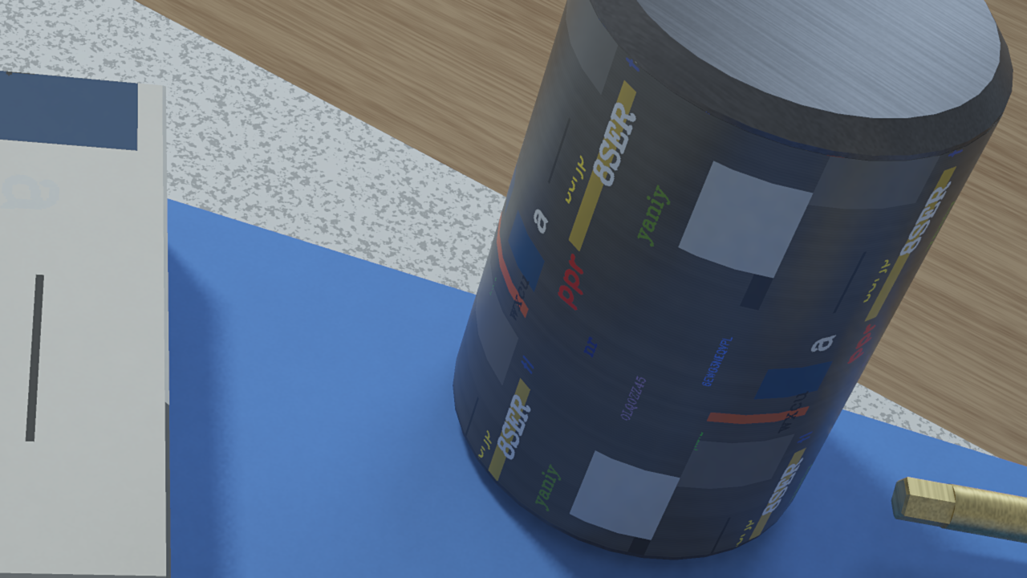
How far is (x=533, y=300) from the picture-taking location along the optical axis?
0.310 metres

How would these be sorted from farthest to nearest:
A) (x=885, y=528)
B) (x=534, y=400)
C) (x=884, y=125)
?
(x=885, y=528) → (x=534, y=400) → (x=884, y=125)

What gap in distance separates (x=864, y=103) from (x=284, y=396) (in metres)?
0.135

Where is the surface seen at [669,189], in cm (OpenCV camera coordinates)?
(2.4, -1.6, 27.7)

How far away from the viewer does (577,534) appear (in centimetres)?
33.1

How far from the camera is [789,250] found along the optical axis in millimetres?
278

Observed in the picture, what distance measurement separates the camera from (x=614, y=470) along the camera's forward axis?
0.318 m

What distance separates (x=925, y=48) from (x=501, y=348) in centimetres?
9.4

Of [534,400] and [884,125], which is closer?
[884,125]

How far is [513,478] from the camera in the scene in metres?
0.333

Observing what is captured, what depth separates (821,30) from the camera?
27.9 centimetres

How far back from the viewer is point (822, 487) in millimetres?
363

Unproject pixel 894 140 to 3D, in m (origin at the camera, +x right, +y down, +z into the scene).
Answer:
(0.058, -0.022, 0.267)

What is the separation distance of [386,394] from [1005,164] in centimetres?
147.4

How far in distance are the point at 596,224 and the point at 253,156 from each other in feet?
0.422

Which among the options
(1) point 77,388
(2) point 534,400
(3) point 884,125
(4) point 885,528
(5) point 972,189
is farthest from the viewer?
(5) point 972,189

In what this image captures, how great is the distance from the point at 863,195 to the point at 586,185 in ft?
0.149

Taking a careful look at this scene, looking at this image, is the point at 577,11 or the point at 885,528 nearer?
the point at 577,11

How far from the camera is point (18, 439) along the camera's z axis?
27.6 cm

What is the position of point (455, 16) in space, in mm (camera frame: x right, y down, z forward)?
(-56, -261, 1691)

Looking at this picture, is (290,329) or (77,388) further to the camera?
(290,329)

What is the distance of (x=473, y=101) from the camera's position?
1.603 meters

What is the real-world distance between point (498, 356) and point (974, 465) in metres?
0.117
